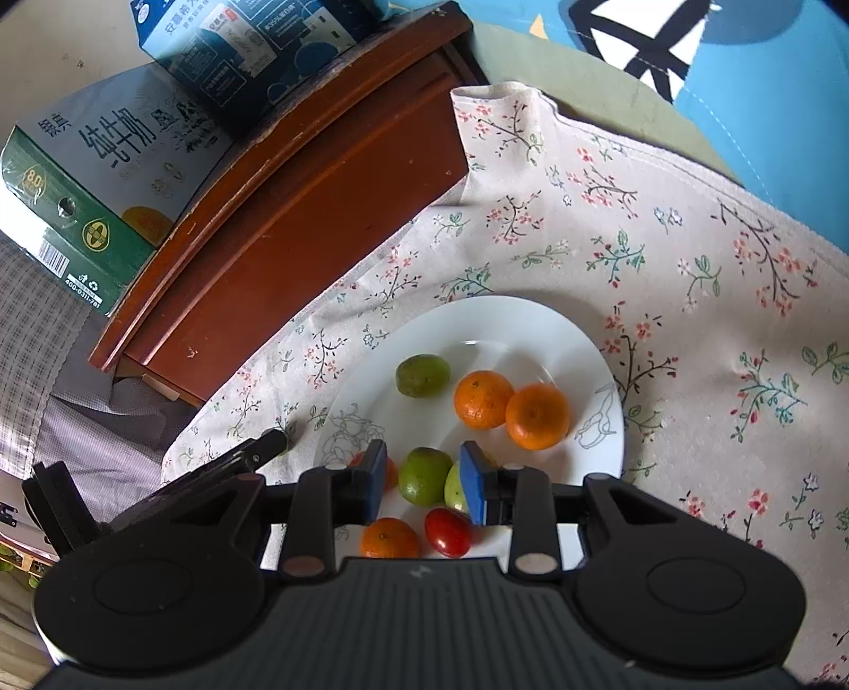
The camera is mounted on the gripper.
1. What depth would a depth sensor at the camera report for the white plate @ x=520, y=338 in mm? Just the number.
235
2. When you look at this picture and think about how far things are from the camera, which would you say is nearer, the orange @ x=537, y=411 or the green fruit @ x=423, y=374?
orange
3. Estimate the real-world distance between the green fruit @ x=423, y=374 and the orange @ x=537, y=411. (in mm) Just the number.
82
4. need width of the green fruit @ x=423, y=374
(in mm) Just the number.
34
